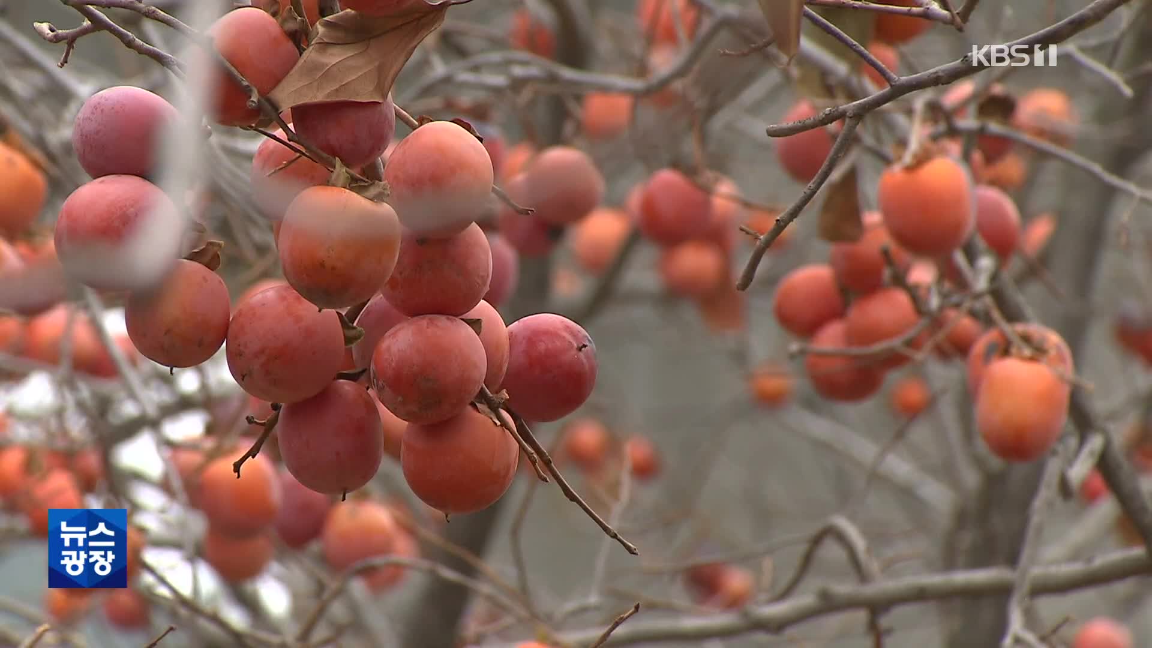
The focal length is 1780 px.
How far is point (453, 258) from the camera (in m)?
0.854
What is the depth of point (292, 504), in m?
1.343
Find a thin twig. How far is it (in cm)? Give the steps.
Pixel: (801, 201)
Endpoints: (736, 288), (861, 116)
Size in the image = √((861 − 736)² + (288 − 116)²) = 213 px
Physical size ≈ 10.5 cm
Depth = focal length × physical size ÷ size in the image = 1780 × 10.5 ÷ 213 = 87.7 cm
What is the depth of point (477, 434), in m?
0.878
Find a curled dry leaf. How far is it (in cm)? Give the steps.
Pixel: (841, 209)
Endpoints: (837, 242), (847, 164)
Size in the image = √((847 − 837)² + (242 − 164)²) = 79 px
Physical size ≈ 5.6 cm
Depth = focal length × physical size ÷ size in the image = 1780 × 5.6 ÷ 79 = 126.2 cm
